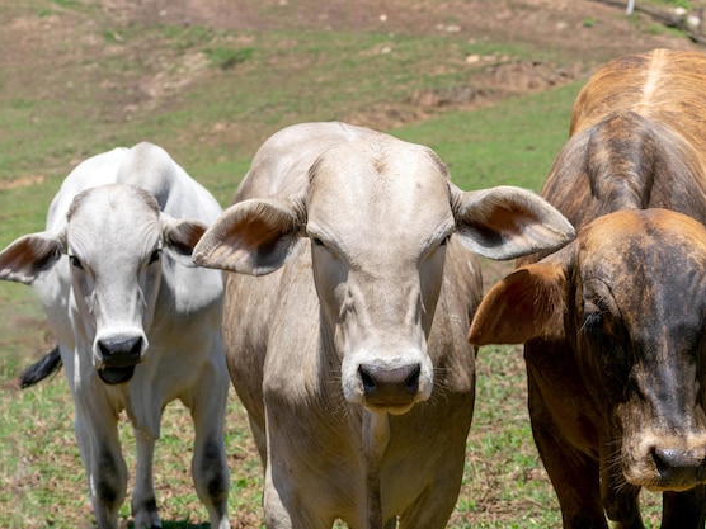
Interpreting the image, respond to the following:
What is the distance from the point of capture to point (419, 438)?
4.20 meters

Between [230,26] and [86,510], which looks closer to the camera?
[86,510]

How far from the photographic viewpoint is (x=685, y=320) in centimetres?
381

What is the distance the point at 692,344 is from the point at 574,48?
20280 millimetres

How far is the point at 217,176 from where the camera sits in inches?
685

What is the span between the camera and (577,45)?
933 inches

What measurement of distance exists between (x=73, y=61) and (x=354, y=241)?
70.5 feet

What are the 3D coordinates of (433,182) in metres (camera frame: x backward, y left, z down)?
(-3.82, -0.24, -0.25)

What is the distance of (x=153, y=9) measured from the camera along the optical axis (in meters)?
26.6

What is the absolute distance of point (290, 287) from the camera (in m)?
4.58

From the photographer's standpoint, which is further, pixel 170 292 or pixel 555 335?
pixel 170 292

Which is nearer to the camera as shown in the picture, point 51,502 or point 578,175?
point 578,175

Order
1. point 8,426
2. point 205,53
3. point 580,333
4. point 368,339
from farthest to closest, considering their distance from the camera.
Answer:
point 205,53 → point 8,426 → point 580,333 → point 368,339

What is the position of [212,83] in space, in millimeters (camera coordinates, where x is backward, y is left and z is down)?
(-22850, 2503, -3240)

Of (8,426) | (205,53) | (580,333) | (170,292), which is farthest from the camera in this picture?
(205,53)

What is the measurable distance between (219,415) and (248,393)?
1417 millimetres

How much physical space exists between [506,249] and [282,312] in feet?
3.10

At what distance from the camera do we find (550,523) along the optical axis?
20.0 ft

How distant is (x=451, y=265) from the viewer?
475cm

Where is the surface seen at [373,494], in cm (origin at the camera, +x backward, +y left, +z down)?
(-402, -7, 72)

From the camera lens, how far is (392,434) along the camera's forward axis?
411 cm

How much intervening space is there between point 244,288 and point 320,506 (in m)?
1.24

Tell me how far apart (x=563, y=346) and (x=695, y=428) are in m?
0.78
